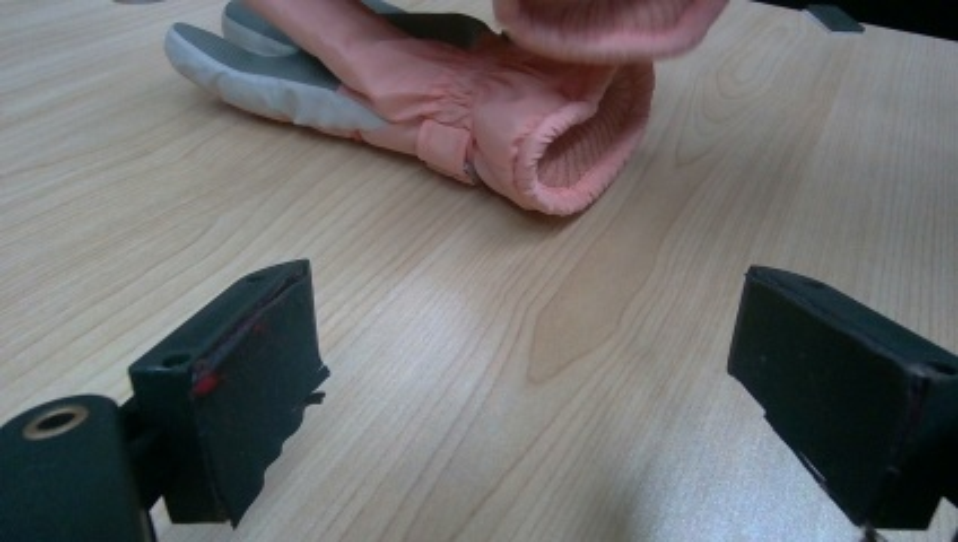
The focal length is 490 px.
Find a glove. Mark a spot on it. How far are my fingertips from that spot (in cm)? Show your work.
Where the fingertips would meet: at (520, 304), depth ≈ 11.4 cm
Glove: at (516, 120), depth ≈ 15.9 cm
Forward = object depth − fingertip depth = 15.9 − 11.4 = 4.5 cm
Right of the fingertips ≈ 0.2 cm
Down from the fingertips ≈ -5.6 cm
Total distance = √(forward² + right² + down²) = √(4.5² + 0.2² + (-5.6)²) = 7.2 cm
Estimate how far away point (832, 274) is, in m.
0.168
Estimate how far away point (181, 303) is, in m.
0.154
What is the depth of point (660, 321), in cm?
15.2
